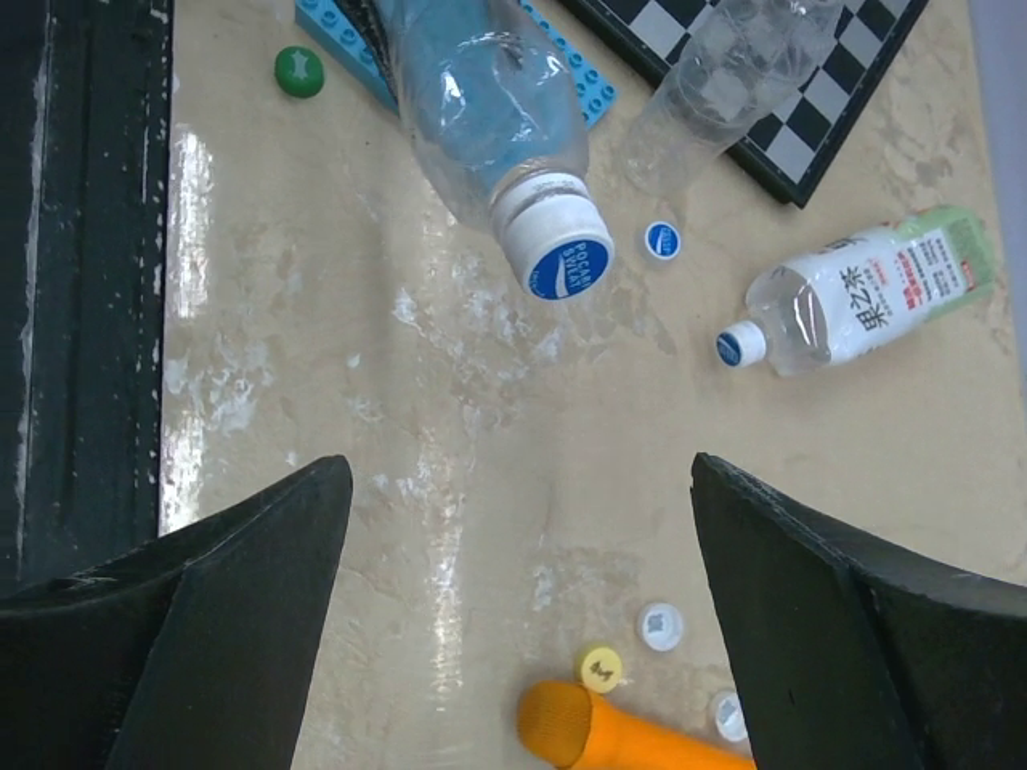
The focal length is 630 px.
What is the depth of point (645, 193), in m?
0.474
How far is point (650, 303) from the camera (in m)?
0.464
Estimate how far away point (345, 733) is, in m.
0.366
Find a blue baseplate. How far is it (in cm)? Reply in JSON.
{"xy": [594, 87], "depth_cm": 45.0}
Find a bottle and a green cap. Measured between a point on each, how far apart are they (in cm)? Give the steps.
Bottle: pixel (836, 303), depth ≈ 42.7 cm
Green cap: pixel (297, 64), depth ≈ 39.4 cm
Difference in the image plane ≈ 38.4 cm
Depth difference = 42.7 − 39.4 = 3.3 cm
Straight-line distance = √(difference in the image plane² + depth difference²) = √(38.4² + 3.3²) = 38.5 cm
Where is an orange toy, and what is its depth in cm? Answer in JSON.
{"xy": [568, 725], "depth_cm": 36.3}
